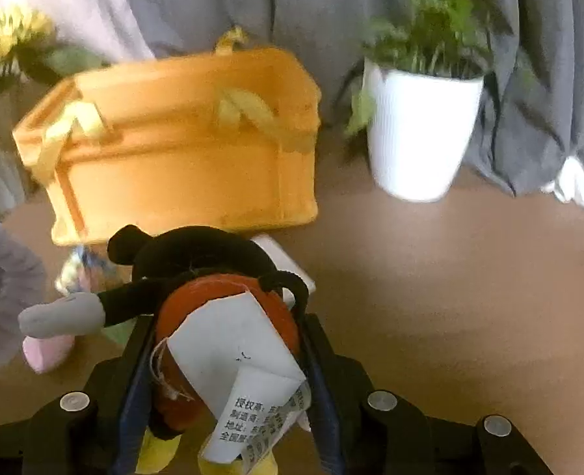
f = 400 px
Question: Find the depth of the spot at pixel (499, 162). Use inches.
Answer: Close to 19.1 in.

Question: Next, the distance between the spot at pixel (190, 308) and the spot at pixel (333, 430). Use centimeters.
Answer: Roughly 4.9 cm.

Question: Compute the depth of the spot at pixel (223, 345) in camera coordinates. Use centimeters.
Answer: I'd estimate 9.3 cm.

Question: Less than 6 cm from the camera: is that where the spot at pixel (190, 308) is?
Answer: no

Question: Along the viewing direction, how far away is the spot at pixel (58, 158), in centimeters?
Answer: Roughly 30.7 cm.

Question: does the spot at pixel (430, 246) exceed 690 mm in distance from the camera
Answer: no

